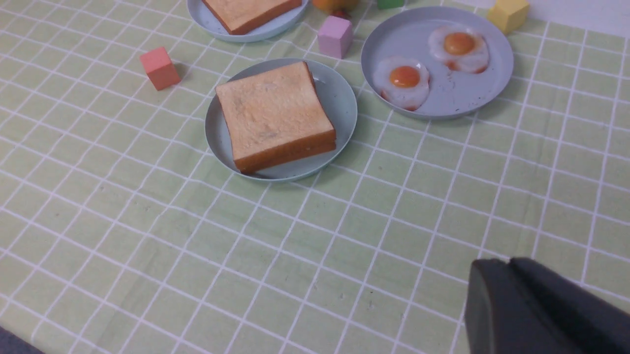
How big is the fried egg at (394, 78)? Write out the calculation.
Actual size ≈ 7.4 cm
Opposite edges: (374, 72), (429, 90)
Apparent size = √((429 - 374)² + (90 - 72)²) = 58 px
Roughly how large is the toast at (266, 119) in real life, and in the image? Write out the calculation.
Actual size ≈ 11.1 cm
Opposite edges: (228, 131), (321, 104)
Apparent size = √((321 - 228)² + (131 - 104)²) = 97 px
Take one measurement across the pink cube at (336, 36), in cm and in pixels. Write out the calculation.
Actual size ≈ 4.7 cm
Opposite edges: (318, 31), (351, 41)
Apparent size = √((351 - 318)² + (41 - 31)²) = 34 px
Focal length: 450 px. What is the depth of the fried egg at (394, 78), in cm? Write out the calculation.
Depth = focal length · actual size / apparent size = 450 · 7.4 / 58 = 57.4 cm
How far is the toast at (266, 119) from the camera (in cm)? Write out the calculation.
Depth = focal length · actual size / apparent size = 450 · 11.1 / 97 = 51.5 cm
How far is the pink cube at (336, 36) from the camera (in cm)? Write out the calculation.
Depth = focal length · actual size / apparent size = 450 · 4.7 / 34 = 62.2 cm
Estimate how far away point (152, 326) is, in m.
0.45
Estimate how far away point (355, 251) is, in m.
0.47
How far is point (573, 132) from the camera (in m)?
0.50
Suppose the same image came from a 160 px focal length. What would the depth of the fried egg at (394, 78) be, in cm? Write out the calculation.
Depth = focal length · actual size / apparent size = 160 · 7.4 / 58 = 20.4 cm
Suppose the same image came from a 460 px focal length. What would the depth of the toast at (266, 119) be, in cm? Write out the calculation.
Depth = focal length · actual size / apparent size = 460 · 11.1 / 97 = 52.6 cm
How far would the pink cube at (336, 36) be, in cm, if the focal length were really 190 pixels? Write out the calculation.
Depth = focal length · actual size / apparent size = 190 · 4.7 / 34 = 26.3 cm
